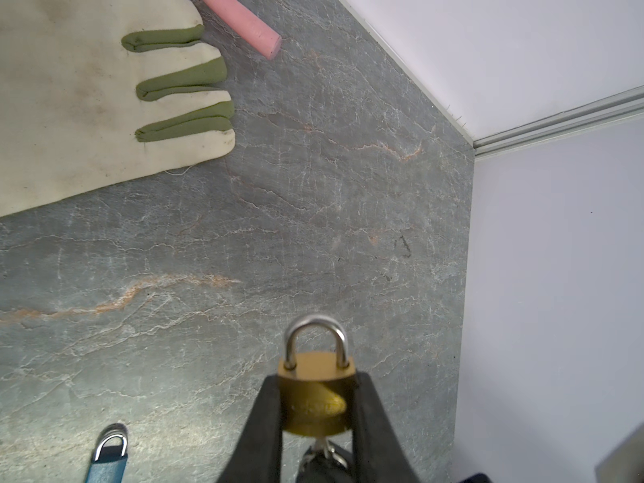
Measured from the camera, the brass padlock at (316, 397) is 8 centimeters away.
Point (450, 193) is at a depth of 58 centimeters.
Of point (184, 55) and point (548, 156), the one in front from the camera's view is point (184, 55).
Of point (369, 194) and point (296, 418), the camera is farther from point (369, 194).
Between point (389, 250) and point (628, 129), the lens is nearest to point (389, 250).
